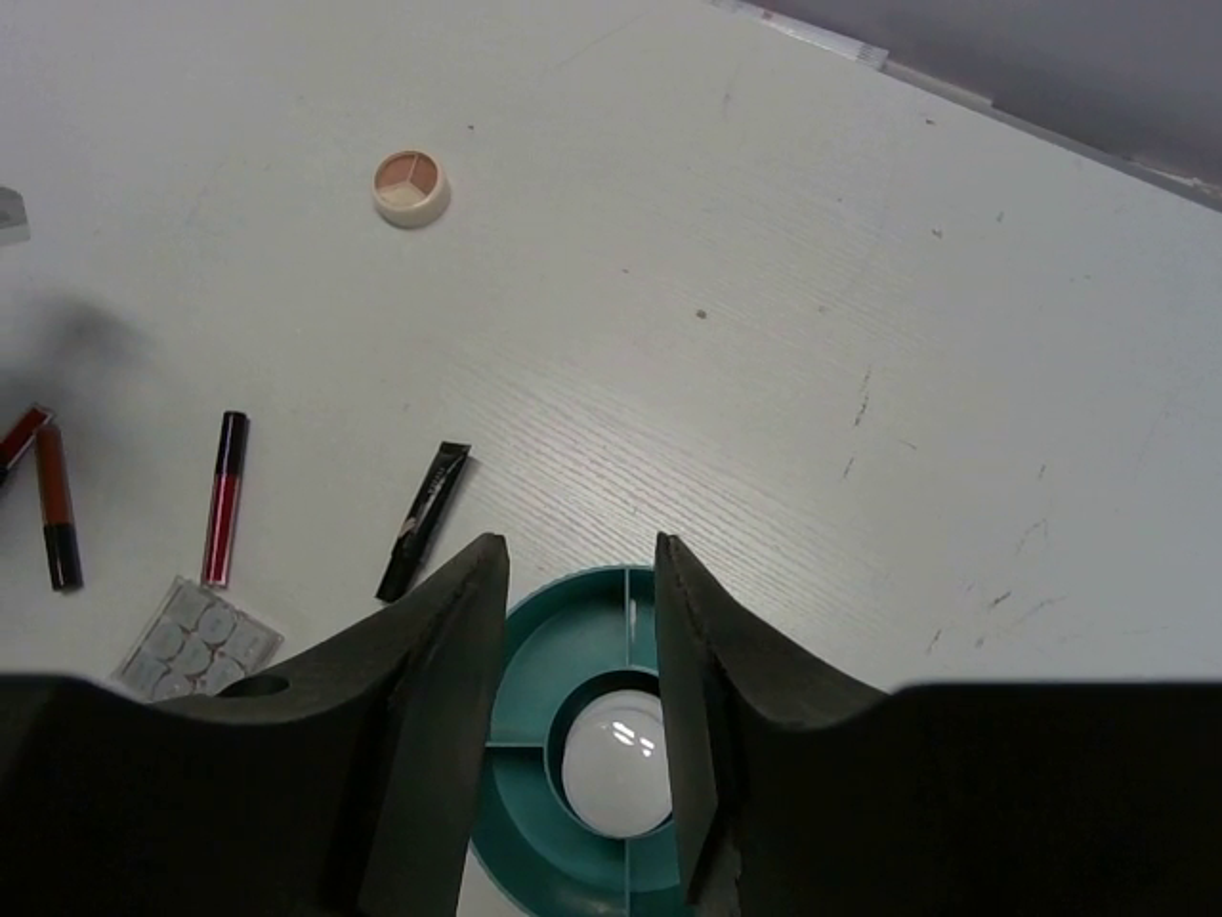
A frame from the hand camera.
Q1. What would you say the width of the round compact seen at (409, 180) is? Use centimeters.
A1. 5.0 centimeters

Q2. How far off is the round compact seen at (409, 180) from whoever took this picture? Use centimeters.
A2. 47.9 centimeters

